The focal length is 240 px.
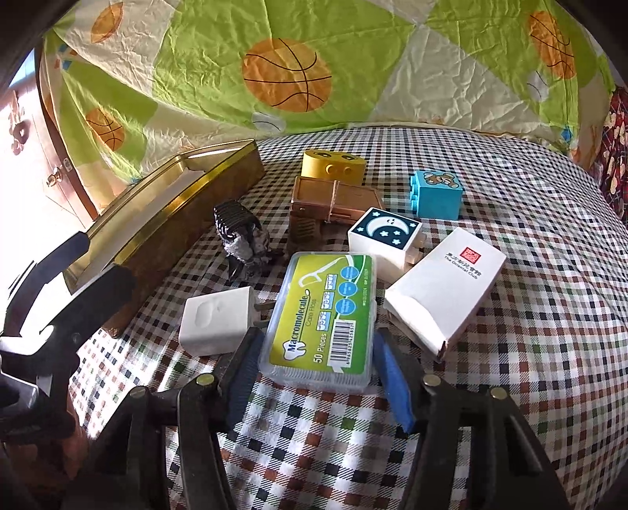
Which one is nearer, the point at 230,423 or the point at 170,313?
the point at 230,423

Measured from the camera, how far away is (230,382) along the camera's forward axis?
0.07 metres

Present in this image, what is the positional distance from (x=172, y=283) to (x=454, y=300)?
212 millimetres

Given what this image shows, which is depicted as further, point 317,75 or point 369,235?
point 317,75

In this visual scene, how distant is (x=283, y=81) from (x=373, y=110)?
0.17 metres

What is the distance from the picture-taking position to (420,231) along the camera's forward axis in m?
0.14

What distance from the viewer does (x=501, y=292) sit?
125 millimetres

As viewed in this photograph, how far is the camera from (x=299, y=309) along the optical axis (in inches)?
4.63

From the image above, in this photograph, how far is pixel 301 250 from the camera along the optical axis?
0.564ft

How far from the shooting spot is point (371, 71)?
28.9 centimetres

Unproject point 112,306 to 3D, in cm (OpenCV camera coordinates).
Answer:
(-8.4, 1.5, 7.2)

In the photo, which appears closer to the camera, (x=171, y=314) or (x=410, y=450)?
(x=410, y=450)

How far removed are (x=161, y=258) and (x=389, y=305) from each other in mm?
197

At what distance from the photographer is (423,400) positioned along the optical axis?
2.57 inches

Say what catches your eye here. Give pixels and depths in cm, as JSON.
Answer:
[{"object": "floss box", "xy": [325, 314], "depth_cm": 11.3}, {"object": "checked tablecloth", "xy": [510, 275], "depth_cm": 13.2}]

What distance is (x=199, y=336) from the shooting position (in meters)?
0.12

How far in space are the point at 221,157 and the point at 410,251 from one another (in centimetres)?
32.1

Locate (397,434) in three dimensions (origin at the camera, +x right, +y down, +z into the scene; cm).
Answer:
(3.7, 7.6, 8.8)
